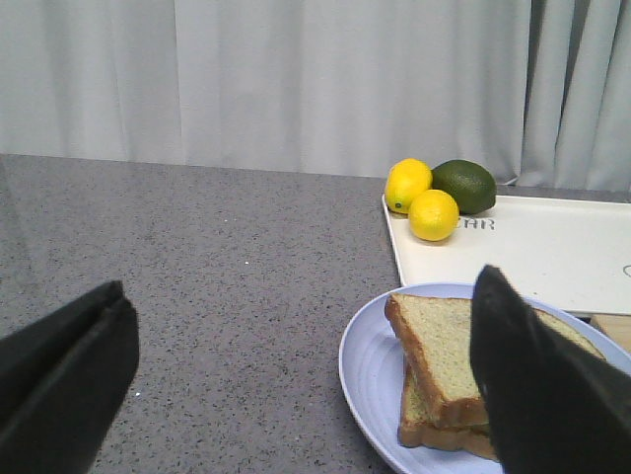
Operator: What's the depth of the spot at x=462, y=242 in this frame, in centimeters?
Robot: Somewhere near 58.9 cm.
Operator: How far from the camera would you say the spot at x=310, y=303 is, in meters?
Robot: That's 0.459 m.
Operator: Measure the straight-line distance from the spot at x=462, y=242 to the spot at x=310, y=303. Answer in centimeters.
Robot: It's about 23.1 cm.
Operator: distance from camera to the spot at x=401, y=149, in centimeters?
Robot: It's 75.6 cm away.
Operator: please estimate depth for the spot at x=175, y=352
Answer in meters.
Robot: About 0.392 m from the camera.
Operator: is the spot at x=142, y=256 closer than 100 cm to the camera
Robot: yes
